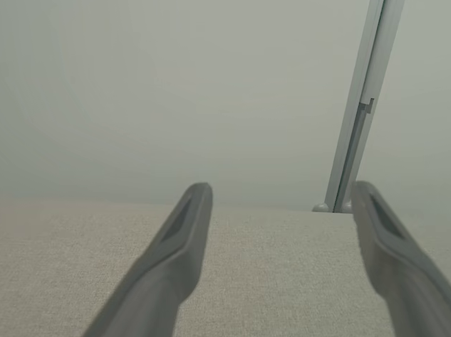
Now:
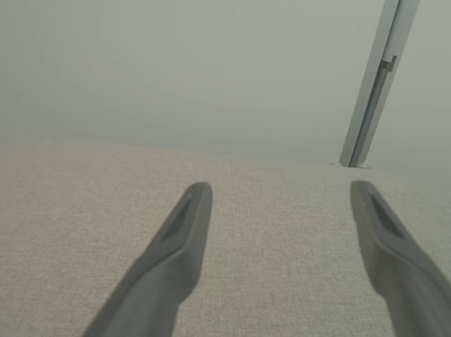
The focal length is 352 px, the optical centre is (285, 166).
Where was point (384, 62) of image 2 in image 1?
[362, 104]
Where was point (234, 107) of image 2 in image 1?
[216, 154]
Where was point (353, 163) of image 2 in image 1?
[336, 209]
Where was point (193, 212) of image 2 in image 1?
on the gripper
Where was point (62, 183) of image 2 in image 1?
[35, 253]
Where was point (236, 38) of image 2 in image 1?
[216, 88]
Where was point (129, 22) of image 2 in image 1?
[109, 76]
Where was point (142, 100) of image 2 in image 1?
[123, 151]
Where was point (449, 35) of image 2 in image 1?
[423, 77]
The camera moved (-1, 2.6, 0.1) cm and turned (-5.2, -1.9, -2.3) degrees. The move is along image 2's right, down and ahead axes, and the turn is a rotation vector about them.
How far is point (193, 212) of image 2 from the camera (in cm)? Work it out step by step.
In image 1: it moves with the camera, so can't triangulate
Depth by eye ≈ 8.8 cm
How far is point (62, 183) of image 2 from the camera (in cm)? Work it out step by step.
In image 1: (35, 253)
Lens distortion: too large to triangulate
Depth by eye ≈ 33.5 cm
